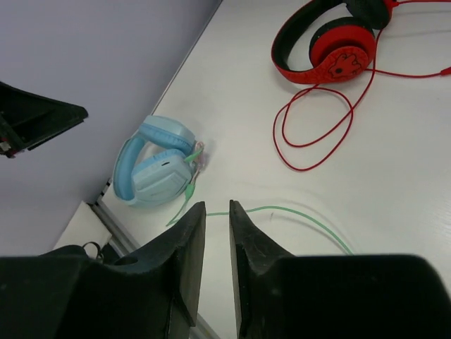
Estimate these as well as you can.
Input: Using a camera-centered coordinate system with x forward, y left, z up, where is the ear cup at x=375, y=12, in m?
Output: [0.386, -0.208, 0.223]
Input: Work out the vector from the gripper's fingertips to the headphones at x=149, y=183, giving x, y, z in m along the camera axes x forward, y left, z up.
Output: [0.334, 0.128, -0.002]
